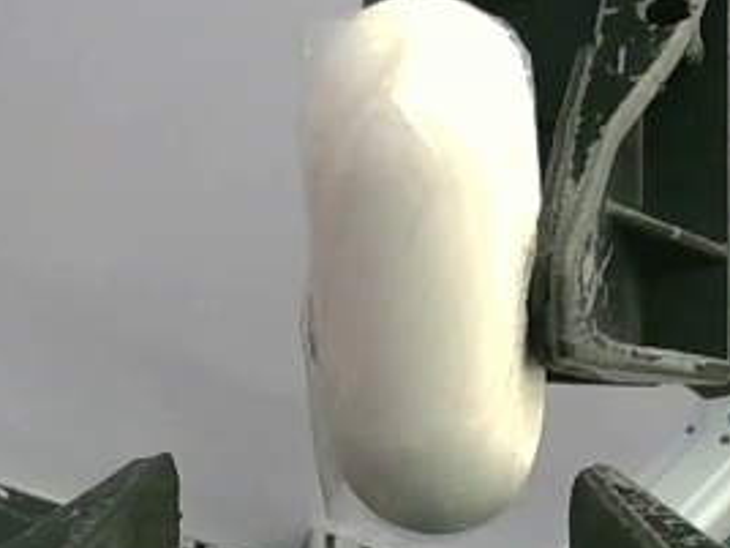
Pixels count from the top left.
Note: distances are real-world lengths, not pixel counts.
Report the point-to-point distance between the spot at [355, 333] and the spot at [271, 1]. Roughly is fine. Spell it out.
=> sixty centimetres
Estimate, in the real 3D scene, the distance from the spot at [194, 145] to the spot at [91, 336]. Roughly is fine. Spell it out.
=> sixteen centimetres
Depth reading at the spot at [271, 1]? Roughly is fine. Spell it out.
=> sixty-nine centimetres
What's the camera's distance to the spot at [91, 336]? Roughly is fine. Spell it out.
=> seventy-six centimetres
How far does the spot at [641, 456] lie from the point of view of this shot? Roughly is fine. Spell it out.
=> eighty-two centimetres
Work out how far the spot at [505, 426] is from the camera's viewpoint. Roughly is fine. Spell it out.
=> thirteen centimetres
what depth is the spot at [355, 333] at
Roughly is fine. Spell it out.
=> twelve centimetres
